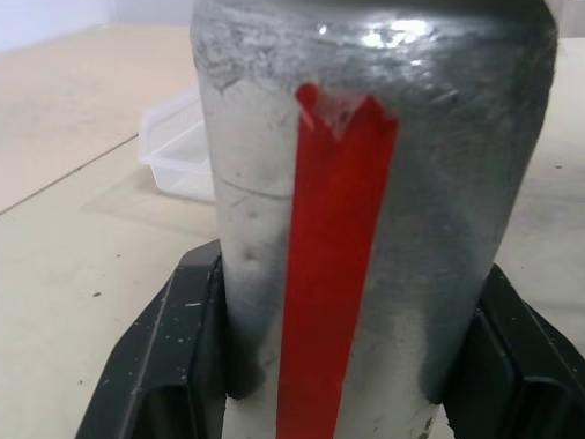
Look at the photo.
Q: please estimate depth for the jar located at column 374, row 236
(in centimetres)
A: 5.6 cm
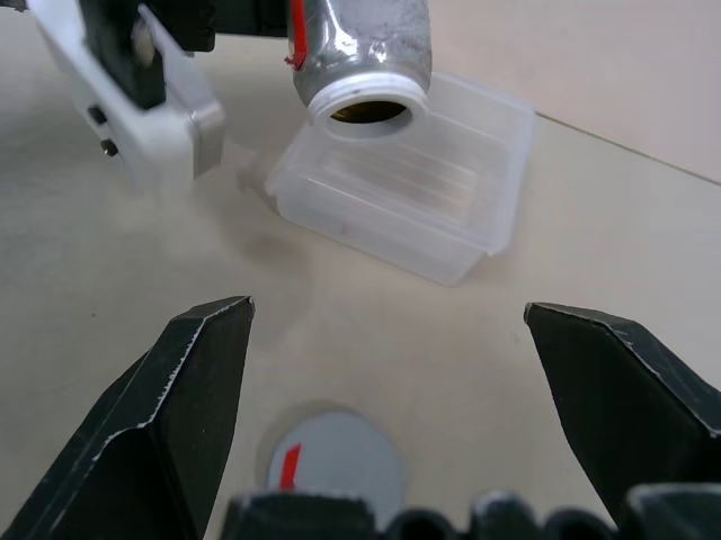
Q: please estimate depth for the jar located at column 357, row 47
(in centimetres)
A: 13.8 cm
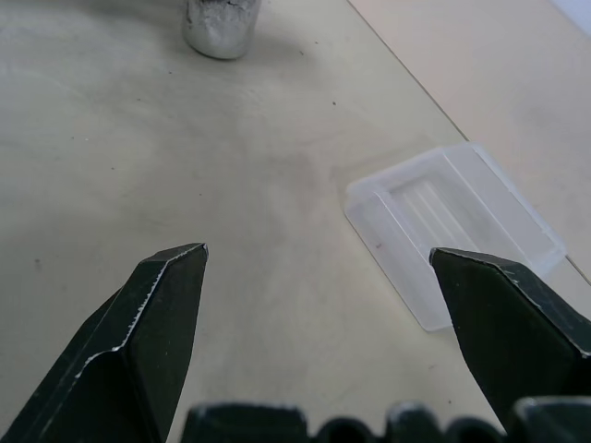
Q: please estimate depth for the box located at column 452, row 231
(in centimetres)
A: 26.3 cm
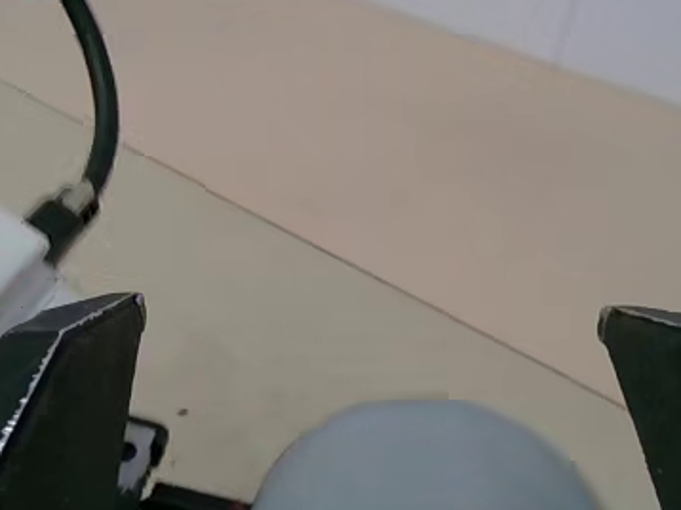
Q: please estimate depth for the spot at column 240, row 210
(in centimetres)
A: 40.8 cm
